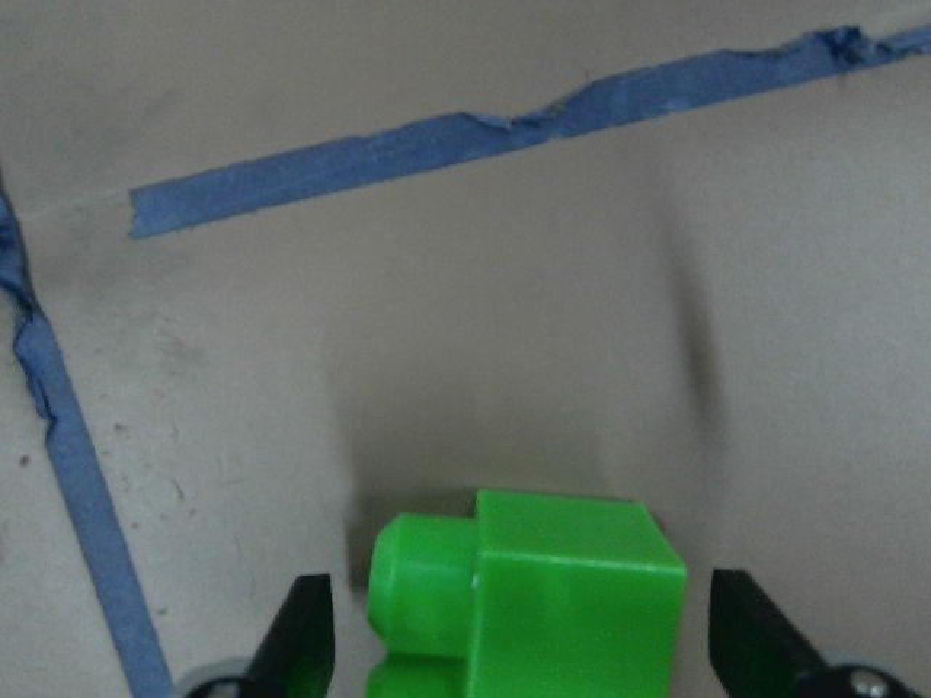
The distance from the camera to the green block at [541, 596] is one hundred twenty-two millimetres.
